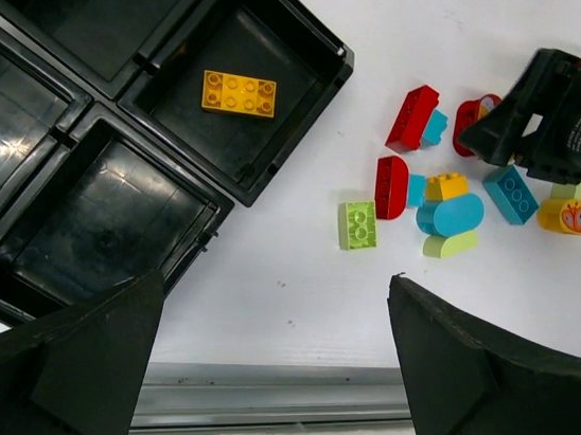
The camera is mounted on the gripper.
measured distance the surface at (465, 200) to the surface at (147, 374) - 0.358 m.
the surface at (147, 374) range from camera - 0.379 m.
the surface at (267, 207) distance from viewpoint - 0.403 m.
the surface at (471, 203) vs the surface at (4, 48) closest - The surface at (4, 48).
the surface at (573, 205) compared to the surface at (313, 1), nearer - The surface at (313, 1).
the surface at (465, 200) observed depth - 0.431 m.
